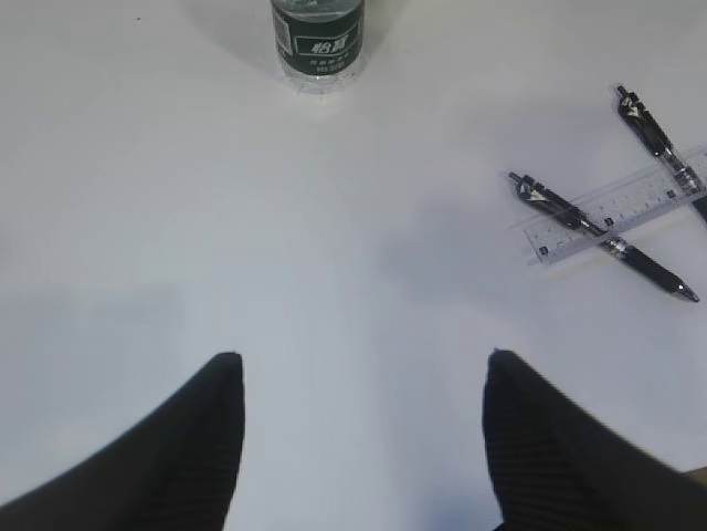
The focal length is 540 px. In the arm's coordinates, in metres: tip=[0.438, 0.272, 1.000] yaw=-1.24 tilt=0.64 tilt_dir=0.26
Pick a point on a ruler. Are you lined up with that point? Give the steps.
Ruler: at (630, 205)
Going straight down, the gripper lands at: (337, 396)
Error right in the image ≈ 0.203 m
Error up in the image ≈ 0.131 m
Image right, in the arm's axes = (cos(yaw), sin(yaw)) = (cos(-1.24), sin(-1.24)) = (0.325, -0.946)
Image up, in the arm's axes = (-sin(yaw), cos(yaw)) = (0.946, 0.325)
Move = error right × image right + error up × image up = 0.203 × (0.325, -0.946) + 0.131 × (0.946, 0.325) = (0.190, -0.149) m
Goal = tip + move = (0.438, 0.272) + (0.190, -0.149) = (0.628, 0.123) m
Length of the move = √(0.190² + (-0.149)²) = 0.241 m
Lined up (within 0.02 m)? 0.241 ≥ 0.02, so no
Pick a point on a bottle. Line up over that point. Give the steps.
Bottle: at (318, 39)
Going straight down, the gripper lands at: (337, 396)
Error right in the image ≈ -0.017 m
Error up in the image ≈ 0.209 m
Image right, in the arm's axes = (cos(yaw), sin(yaw)) = (cos(-1.24), sin(-1.24)) = (0.325, -0.946)
Image up, in the arm's axes = (-sin(yaw), cos(yaw)) = (0.946, 0.325)
Move = error right × image right + error up × image up = -0.017 × (0.325, -0.946) + 0.209 × (0.946, 0.325) = (0.192, 0.084) m
Goal = tip + move = (0.438, 0.272) + (0.192, 0.084) = (0.630, 0.356) m
Length of the move = √(0.192² + 0.084²) = 0.210 m
Lined up already (within 0.02 m)? 0.210 ≥ 0.02, so no
